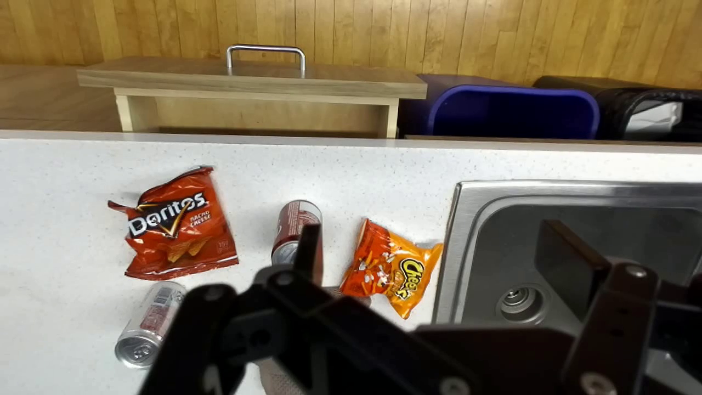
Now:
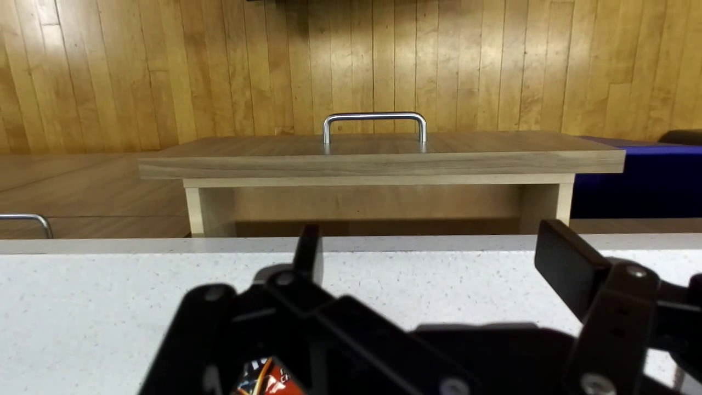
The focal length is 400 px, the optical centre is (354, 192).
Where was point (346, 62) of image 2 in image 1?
out of view
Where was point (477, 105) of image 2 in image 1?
[388, 42]
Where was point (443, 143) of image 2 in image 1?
[316, 72]
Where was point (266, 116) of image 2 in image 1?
[192, 38]
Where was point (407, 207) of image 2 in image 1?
[295, 121]
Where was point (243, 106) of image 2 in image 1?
[168, 26]
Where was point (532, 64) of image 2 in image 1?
[436, 7]
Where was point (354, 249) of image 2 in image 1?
[242, 142]
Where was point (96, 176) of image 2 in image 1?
[24, 86]
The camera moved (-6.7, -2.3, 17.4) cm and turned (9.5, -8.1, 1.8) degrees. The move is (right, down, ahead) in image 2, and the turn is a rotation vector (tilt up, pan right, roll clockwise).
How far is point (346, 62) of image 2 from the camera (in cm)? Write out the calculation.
In image 1: out of view, so can't triangulate
Estimated depth ≈ 110.5 cm
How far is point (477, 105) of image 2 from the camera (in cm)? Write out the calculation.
In image 1: (388, 42)
Lens distortion: small
With the camera's turn undone = (388, 42) rotated by (-9.5, 8.1, -1.8) degrees = (440, 110)
Parallax in x = 440 − 477 = -37 px
Pixels from centre = 440 − 354 = 86 px
Depth = (focal length × move right − pixels from centre × move ahead) ÷ parallax = (400 × (-6.7) − 86 × 17.4) ÷ (-37) = (-2680 − 1496.4) ÷ (-37) = -4176.4 ÷ (-37) = 112.9 cm
